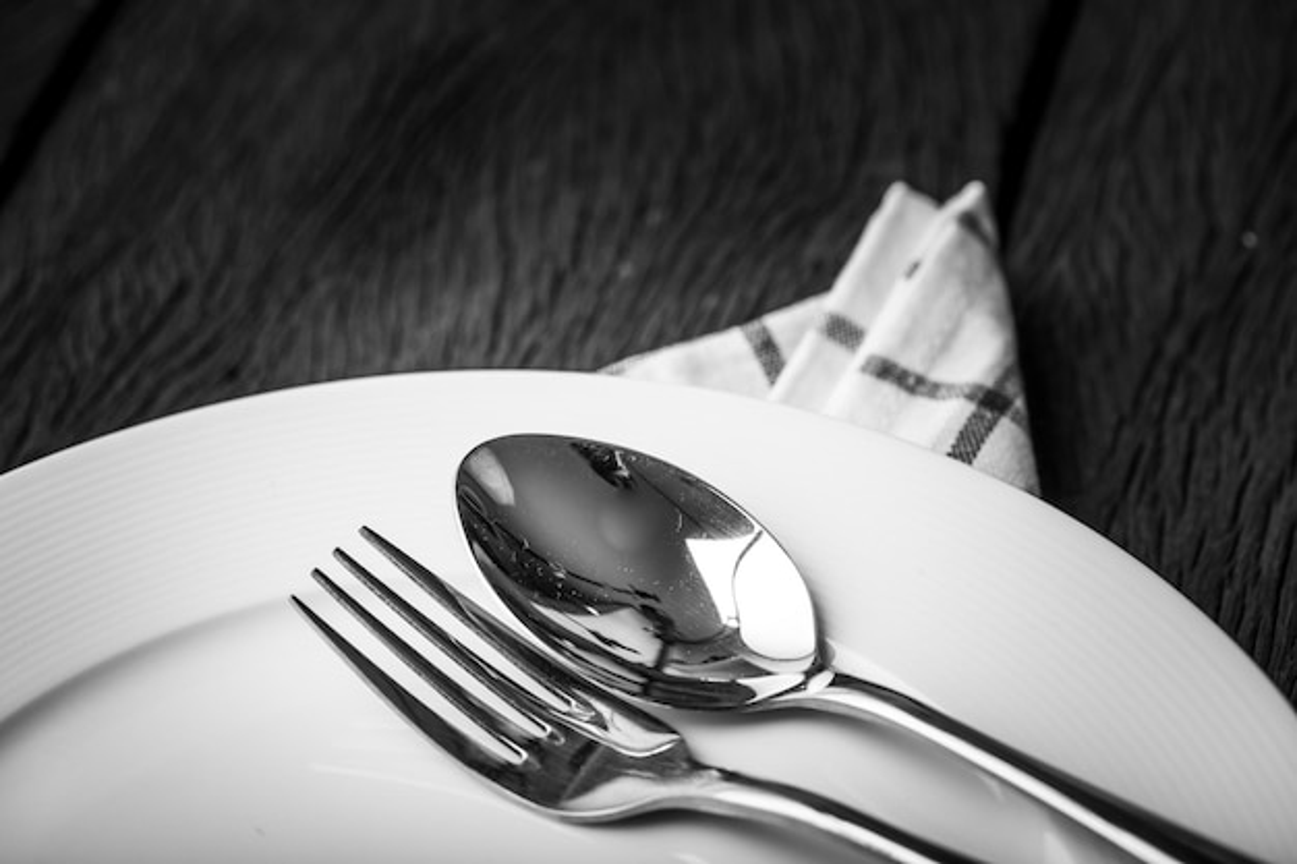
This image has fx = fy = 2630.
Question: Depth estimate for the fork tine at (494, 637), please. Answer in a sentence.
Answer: The fork tine at (494, 637) sits 0.413 m from the camera.

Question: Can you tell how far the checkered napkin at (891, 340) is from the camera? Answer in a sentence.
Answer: The checkered napkin at (891, 340) has a depth from the camera of 0.511 m.

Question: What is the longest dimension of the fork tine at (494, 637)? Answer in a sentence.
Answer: The object referred to as the fork tine at (494, 637) is roughly 0.047 m long.

